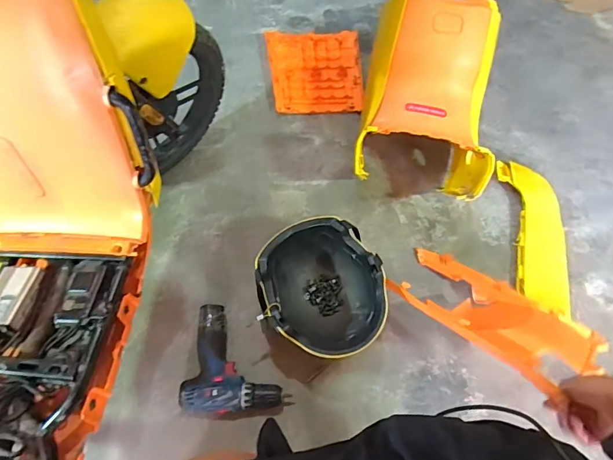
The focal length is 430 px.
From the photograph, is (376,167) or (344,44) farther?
(344,44)

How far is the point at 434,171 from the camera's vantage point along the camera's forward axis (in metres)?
1.108

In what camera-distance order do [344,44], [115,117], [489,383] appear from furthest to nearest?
1. [344,44]
2. [489,383]
3. [115,117]

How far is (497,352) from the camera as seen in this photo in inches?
26.13

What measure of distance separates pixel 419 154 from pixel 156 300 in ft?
2.357

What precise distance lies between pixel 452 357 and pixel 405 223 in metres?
0.313

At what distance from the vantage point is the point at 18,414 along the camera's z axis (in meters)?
0.571

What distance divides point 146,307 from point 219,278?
156mm

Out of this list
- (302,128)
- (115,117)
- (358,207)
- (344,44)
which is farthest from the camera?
(344,44)

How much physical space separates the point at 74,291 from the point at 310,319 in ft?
1.303

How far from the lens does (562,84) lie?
4.032 ft

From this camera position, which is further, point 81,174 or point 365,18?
point 365,18

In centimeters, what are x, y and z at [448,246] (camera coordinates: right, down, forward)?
(32.0, 3.7, 97.1)

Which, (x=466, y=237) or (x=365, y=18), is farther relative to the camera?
(x=365, y=18)

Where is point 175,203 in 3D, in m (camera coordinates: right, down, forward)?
(-0.305, -0.061, 1.001)

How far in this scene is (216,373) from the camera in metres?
0.782

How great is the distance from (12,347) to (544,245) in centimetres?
102.4

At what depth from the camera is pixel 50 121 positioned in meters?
0.545

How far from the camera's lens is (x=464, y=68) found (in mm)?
920

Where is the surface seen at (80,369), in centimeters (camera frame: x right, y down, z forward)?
(-30.6, 19.0, 58.2)

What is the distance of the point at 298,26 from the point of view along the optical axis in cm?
136.1

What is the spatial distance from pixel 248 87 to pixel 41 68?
29.24 inches

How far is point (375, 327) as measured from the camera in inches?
29.54
